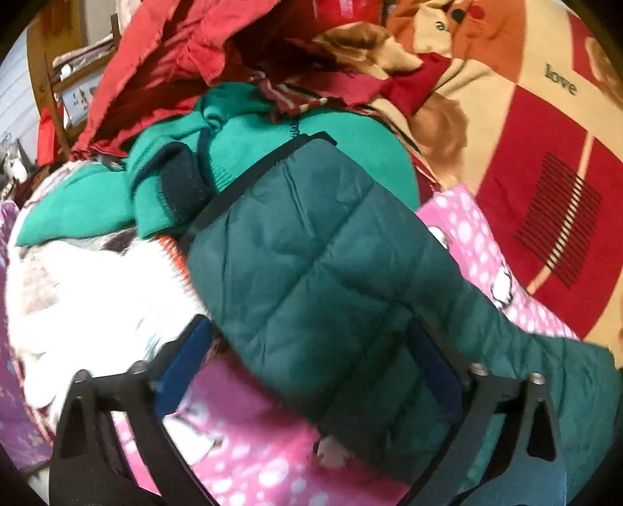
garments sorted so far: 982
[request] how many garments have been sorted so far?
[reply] 982 garments
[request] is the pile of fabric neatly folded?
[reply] no, it's all jumbled together.
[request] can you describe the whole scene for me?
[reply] a messy pile of clothes and fabric is spread out in front of a dark two-jawed gripper. a dark green quilted piece lies across the middle, with a brighter green garment, something white and a pink dotted cloth around it. behind them are a bunched-up red fabric and a red, tan and orange patterned cloth with the word love on it.
[request] Give the depth of the pink dotted cloth at [249, 448] relative to the camera.
[reply] 10.3 centimetres
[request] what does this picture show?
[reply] it shows a gripper over a jumble of colourful clothes and blankets, with a dark green quilted item in the middle.
[request] What's the camera depth reading for the surface at [201, 351]?
[reply] 9.8 centimetres
